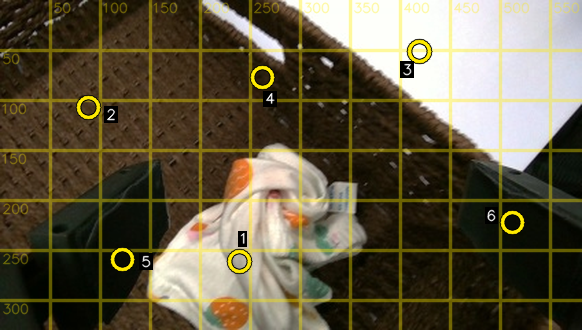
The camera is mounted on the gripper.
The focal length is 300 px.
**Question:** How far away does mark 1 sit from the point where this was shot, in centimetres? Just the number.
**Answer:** 13.8

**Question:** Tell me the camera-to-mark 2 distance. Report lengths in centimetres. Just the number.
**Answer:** 25.0

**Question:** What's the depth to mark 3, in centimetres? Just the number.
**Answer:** 26.3

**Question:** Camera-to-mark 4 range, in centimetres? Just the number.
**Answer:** 21.0

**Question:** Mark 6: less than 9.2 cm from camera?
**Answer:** yes

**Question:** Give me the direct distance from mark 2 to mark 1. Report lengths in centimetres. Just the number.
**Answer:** 20.8

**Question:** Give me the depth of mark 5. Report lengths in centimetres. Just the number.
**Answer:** 7.0

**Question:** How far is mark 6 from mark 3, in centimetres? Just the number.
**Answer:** 23.2

